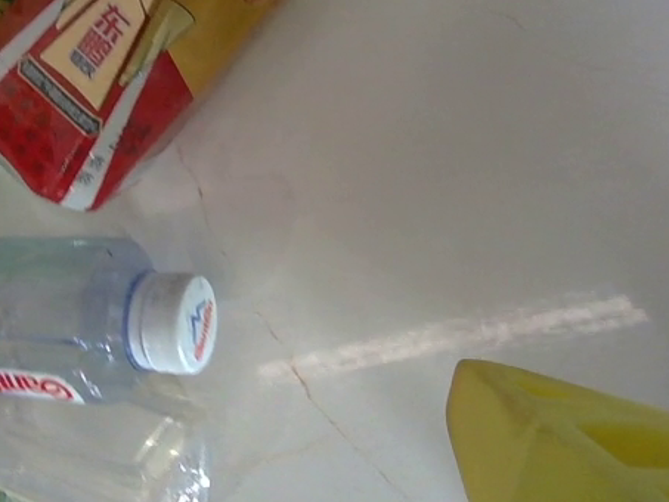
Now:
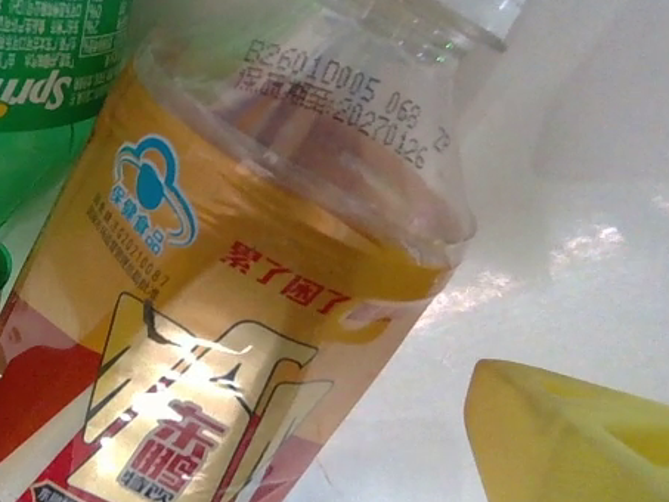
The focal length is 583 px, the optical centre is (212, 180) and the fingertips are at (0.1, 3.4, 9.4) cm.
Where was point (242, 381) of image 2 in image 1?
out of view
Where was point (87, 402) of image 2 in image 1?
[63, 1]
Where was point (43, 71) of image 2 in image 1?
out of view
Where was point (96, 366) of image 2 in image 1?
out of view
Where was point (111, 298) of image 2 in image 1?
out of view
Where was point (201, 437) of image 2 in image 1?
[117, 28]
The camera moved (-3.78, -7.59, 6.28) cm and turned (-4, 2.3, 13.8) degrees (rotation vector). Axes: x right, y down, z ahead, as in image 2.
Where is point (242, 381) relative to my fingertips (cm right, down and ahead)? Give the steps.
Same point in image 1: out of view, so can't triangulate
Depth: about 7.5 cm
Right of the camera = (x - centre x) * depth / focal length = (242 - 212) * 7.5 / 583 = 0.4 cm
Down from the camera = (y - centre y) * depth / focal length = (381 - 180) * 7.5 / 583 = 2.6 cm
Offset = (right, down, depth) - fingertips = (0.4, 2.6, 7.5) - (0.1, 3.4, 9.4) = (0.3, -0.8, -1.9) cm
Between the fingers? maybe
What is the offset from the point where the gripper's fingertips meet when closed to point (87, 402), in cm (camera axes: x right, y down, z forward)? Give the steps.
Same point in image 1: (63, 1)
Lens distortion: small
Without the rotation = (63, 1) rotated by (4, -2.3, -13.8) degrees = (-11, -1)
Shift in y = -1 - 402 = -403 px
Pixels from centre = -1 - 180 = -181 px
Depth = (focal length * move down - pixels from centre * move ahead) / shift = (583 * (-7.59) - (-181) * 6.28) / (-403) = (-4424.97 - (-1136.68)) / (-403) = -3288.29 / (-403) = 8.2 cm
Right of the camera = (x - centre x) * depth / focal length = (87 - 212) * 8.2 / 583 = -1.8 cm
Down from the camera = (y - centre y) * depth / focal length = (402 - 180) * 8.2 / 583 = 3.1 cm
Offset = (right, down, depth) - fingertips = (-1.8, 3.1, 8.2) - (0.1, 3.4, 9.4) = (-1.9, -0.3, -1.2) cm
Between the fingers? yes
